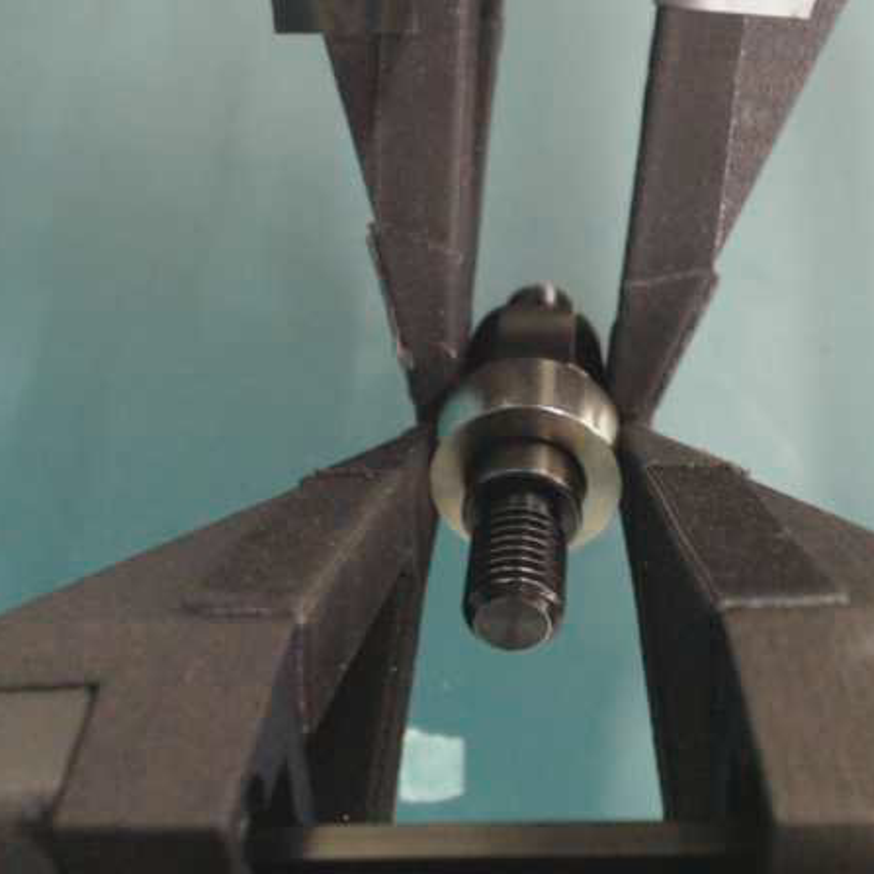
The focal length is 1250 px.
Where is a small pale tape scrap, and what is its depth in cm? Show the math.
Position in the image: (431, 763)
Edges: (429, 805), (438, 733)
Size in the image = √((438 − 429)² + (805 − 733)²) = 73 px
Actual size ≈ 1.3 cm
Distance from the camera = focal length × actual size ÷ size in the image = 1250 × 1.3 ÷ 73 = 22.3 cm
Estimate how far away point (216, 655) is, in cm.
8.0
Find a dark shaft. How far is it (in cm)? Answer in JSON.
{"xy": [517, 566], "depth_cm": 15.2}
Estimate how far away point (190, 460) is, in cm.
25.9
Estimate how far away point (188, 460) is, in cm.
25.9
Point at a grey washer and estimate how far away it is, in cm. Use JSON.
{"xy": [528, 448], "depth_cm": 16.1}
